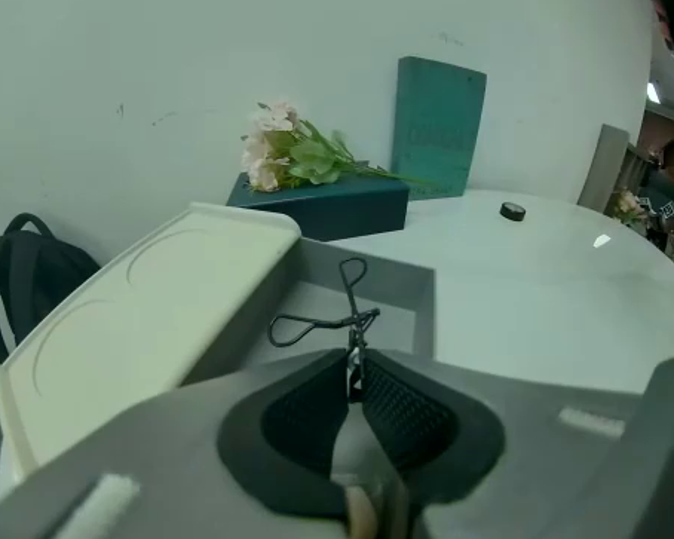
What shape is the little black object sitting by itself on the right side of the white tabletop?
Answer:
It is round and flat, like a short disc.
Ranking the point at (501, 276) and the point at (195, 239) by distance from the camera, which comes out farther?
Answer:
The point at (501, 276) is deeper.
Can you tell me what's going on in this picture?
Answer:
A gripper holds a dark metal eyelash curler over an open grey box on a white table, with artificial-looking flowers, a dark box and a green book-like object near the wall behind.
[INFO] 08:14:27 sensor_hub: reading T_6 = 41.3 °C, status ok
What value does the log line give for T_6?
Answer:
41.3 °C
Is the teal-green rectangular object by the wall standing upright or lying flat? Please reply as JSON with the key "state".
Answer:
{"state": "upright"}
